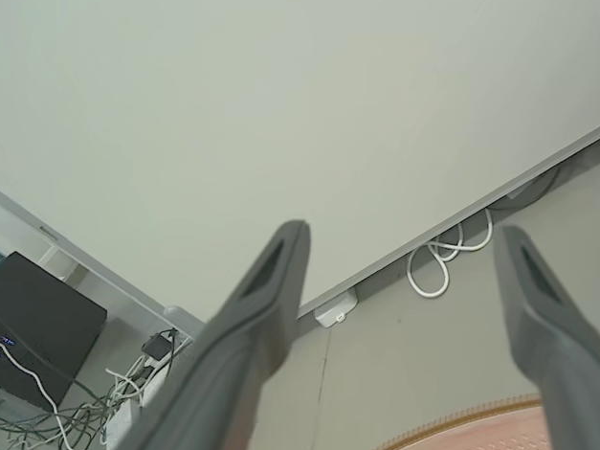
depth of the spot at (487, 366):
64.1 cm
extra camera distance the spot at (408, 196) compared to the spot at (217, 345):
71.1 cm
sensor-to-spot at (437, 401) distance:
66.9 cm
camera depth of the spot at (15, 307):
209.8 cm
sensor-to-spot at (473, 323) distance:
71.3 cm
